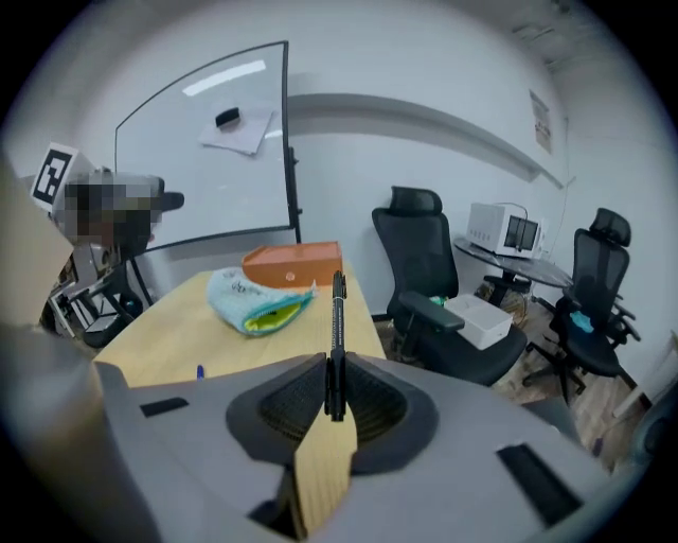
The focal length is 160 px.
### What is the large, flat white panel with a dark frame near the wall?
It is a whiteboard.

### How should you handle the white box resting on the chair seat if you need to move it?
Grip it securely by its sides and keep it level so nothing inside spills out.

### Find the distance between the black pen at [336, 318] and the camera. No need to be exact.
Approximately 135 millimetres.

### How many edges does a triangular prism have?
Nine edges

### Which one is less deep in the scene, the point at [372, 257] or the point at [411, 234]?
The point at [411, 234].

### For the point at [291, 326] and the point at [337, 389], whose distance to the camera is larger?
The point at [291, 326].

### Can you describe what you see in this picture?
Your gripper is holding a black pen above a wooden table with a light blue pouch and an orange-brown case, in a room with a whiteboard, black office chairs and a white microwave-like appliance on a round table.

